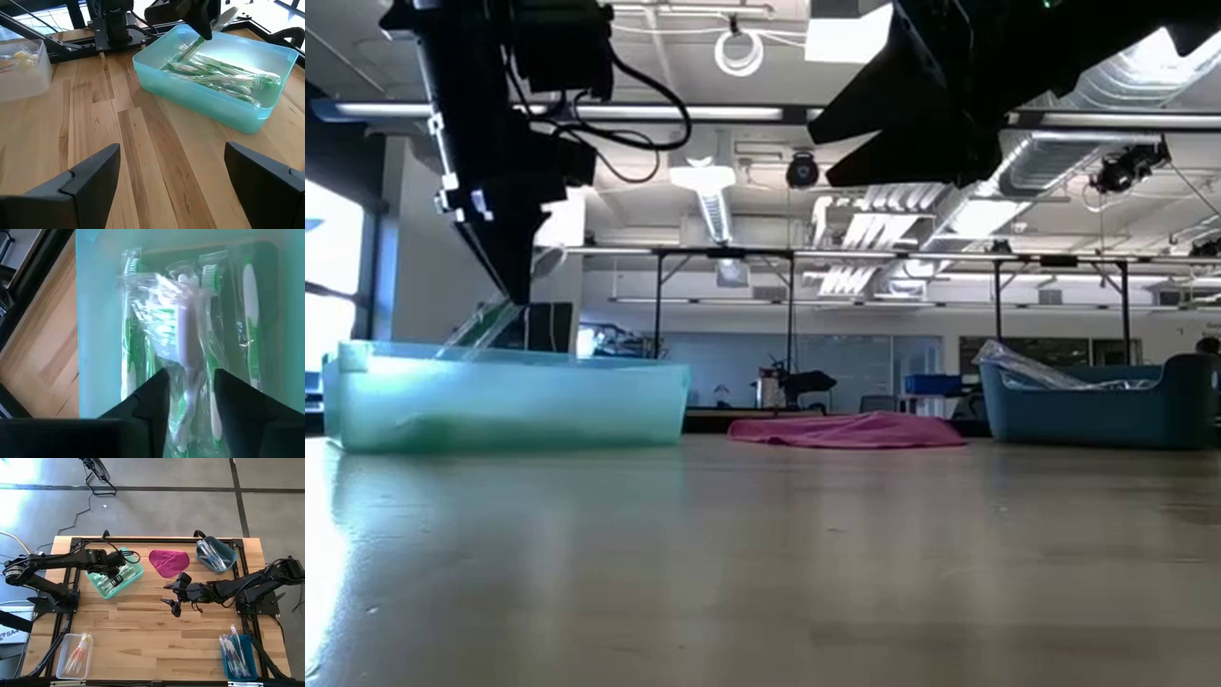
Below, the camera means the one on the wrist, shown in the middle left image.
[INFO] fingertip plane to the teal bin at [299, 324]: 0.095 m
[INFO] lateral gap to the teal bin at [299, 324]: 0.111 m right
